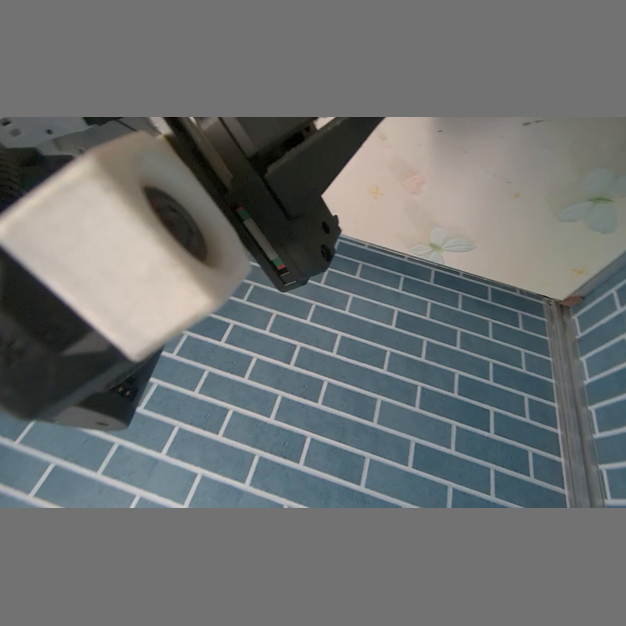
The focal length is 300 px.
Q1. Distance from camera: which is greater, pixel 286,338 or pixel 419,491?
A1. The more distant is pixel 286,338.

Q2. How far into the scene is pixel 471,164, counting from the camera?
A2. 384 millimeters from the camera.

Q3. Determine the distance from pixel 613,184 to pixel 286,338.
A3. Best guess: 524 millimeters.

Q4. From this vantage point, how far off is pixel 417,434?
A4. 488 millimeters, roughly.

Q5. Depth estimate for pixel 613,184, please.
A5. 336 millimeters from the camera.

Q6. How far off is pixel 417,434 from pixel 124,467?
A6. Straight line: 425 millimeters.

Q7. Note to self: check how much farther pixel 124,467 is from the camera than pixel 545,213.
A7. About 72 millimeters.

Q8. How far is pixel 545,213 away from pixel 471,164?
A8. Roughly 135 millimeters in a straight line.

